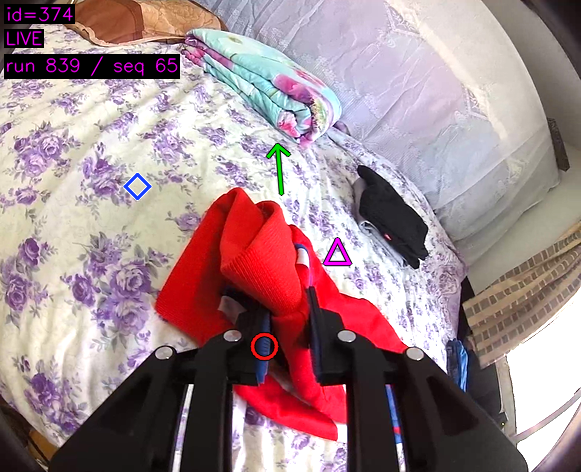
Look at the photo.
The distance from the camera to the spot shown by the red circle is 0.08 m.
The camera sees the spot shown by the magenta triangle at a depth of 0.36 m.
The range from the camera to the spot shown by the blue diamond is 0.15 m.
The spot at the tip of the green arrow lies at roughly 0.38 m from the camera.
